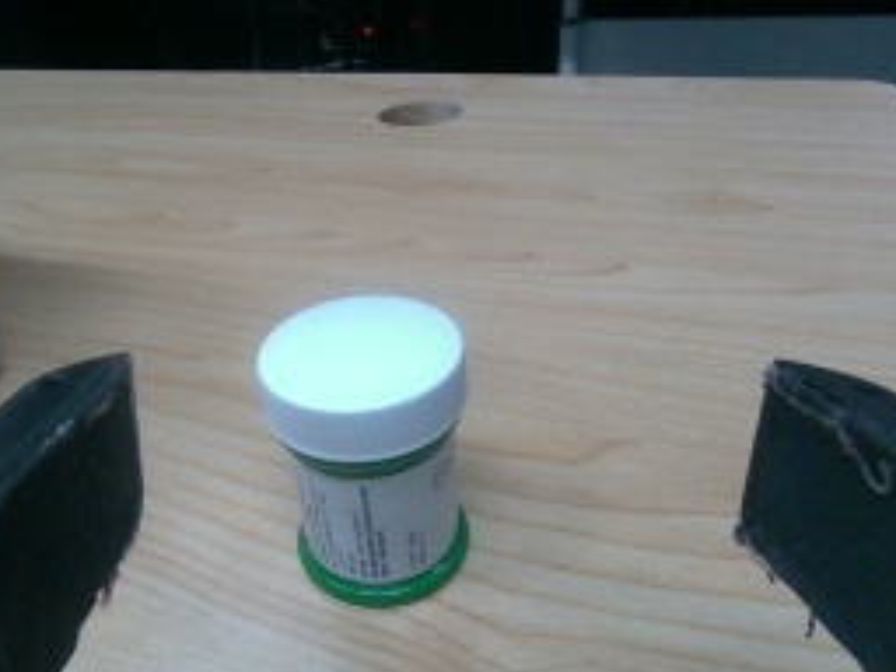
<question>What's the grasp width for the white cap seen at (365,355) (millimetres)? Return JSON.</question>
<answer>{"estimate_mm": 37}</answer>
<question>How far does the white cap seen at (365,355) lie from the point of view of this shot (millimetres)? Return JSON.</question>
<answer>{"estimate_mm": 145}</answer>
